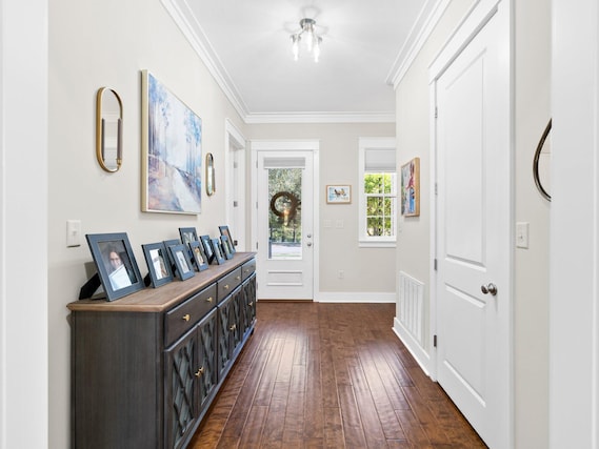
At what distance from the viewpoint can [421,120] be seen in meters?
2.82

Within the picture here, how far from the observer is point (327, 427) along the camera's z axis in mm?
1945

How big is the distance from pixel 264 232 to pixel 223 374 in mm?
2827

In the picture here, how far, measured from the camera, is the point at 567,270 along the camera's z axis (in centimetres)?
75

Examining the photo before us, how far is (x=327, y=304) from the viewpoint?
4.86 metres

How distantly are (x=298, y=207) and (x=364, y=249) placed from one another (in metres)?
1.15

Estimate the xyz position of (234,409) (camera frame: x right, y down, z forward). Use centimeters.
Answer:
(-40, 116, 215)

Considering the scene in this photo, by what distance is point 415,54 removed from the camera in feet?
9.70

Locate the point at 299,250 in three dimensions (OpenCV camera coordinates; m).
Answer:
(0.01, 0.39, 5.05)

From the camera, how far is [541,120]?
1332 millimetres

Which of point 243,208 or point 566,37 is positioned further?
point 243,208

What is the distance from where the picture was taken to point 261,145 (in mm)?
4990

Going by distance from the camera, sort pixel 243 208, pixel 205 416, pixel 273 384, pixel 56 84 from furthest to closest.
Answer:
pixel 243 208, pixel 273 384, pixel 205 416, pixel 56 84

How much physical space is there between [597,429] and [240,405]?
1947 mm

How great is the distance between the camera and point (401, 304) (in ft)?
11.2

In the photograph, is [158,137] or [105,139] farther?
[158,137]

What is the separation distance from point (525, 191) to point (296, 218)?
12.2ft

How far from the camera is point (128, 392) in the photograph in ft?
4.58

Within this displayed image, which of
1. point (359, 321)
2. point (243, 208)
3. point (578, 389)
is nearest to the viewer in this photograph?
point (578, 389)

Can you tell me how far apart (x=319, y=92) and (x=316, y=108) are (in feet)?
2.08

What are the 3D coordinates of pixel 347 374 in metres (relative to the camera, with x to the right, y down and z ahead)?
(0.37, 1.15, 2.60)

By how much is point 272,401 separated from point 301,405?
200 millimetres
